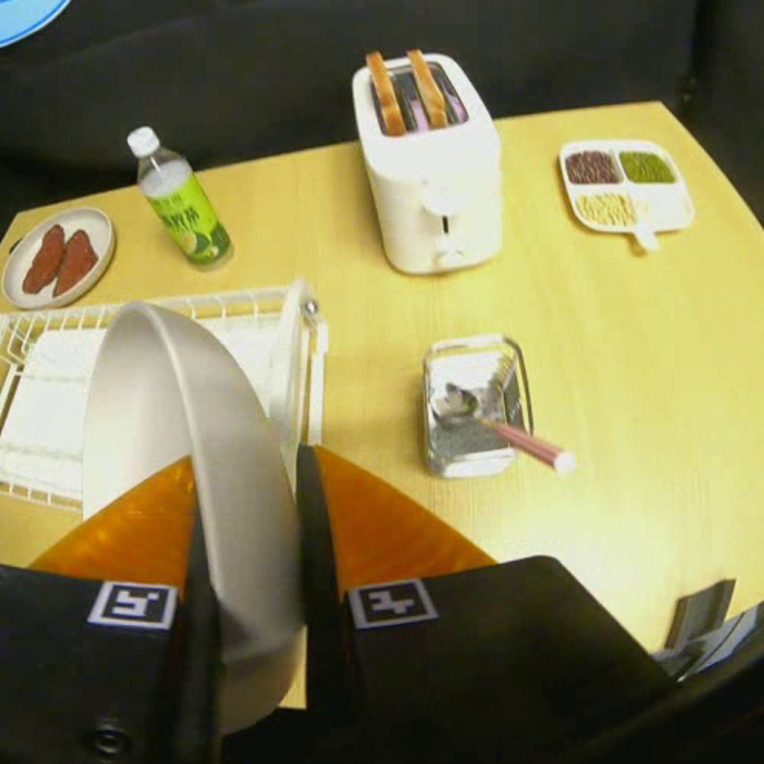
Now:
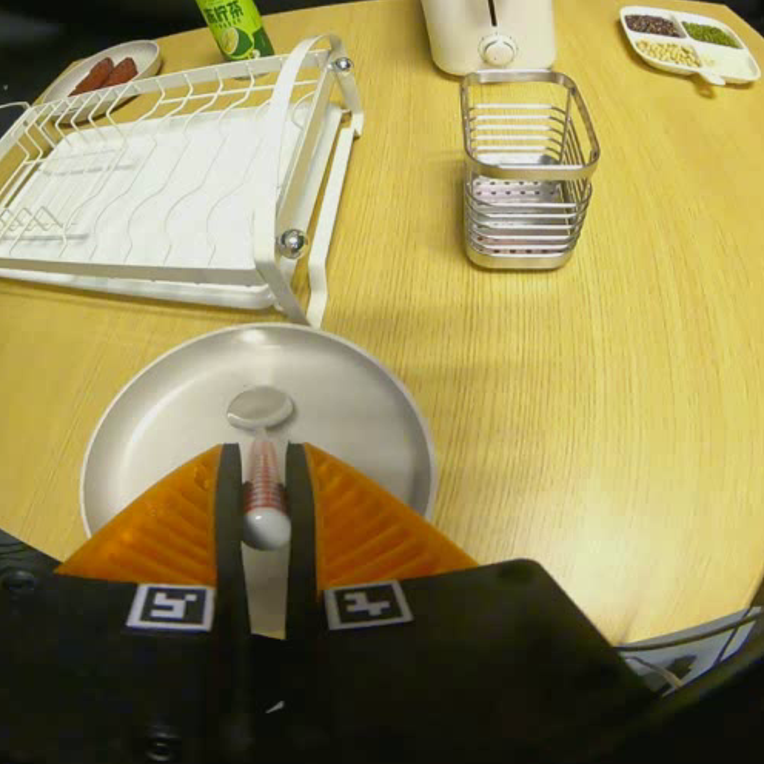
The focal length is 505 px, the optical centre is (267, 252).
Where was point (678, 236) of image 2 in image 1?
[605, 431]
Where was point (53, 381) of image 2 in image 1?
hidden
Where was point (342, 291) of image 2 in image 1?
hidden
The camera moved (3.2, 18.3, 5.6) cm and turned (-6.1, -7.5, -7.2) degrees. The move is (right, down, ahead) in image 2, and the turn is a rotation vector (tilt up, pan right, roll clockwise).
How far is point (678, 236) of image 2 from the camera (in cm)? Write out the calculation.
Match in image 1: (605, 431)
Lens distortion: too large to triangulate
Depth ≈ 24.4 cm
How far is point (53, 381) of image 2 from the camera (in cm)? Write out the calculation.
Match in image 1: hidden, so can't triangulate
Depth ≈ 35.0 cm
